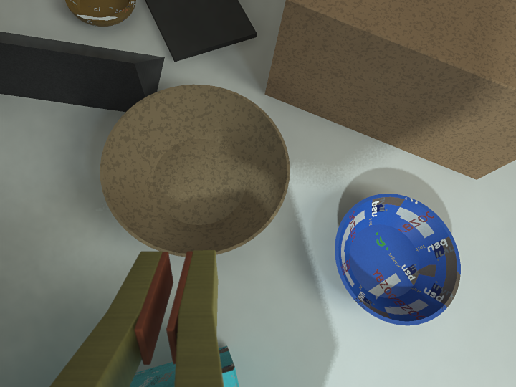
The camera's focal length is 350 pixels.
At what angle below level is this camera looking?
70 degrees.

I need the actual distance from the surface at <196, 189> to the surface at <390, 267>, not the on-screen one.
138 mm.

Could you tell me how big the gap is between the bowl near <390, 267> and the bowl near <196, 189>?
39 mm.

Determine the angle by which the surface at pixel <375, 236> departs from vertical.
90 degrees.

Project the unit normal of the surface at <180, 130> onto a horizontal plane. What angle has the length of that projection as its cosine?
44 degrees.

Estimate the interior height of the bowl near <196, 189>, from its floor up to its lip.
28 mm.

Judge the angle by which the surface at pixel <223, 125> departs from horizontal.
47 degrees.

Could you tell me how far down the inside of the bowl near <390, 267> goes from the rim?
19 mm.

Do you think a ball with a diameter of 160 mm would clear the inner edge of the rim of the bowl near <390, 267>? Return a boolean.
False

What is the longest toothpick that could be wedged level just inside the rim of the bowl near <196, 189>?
108 mm.

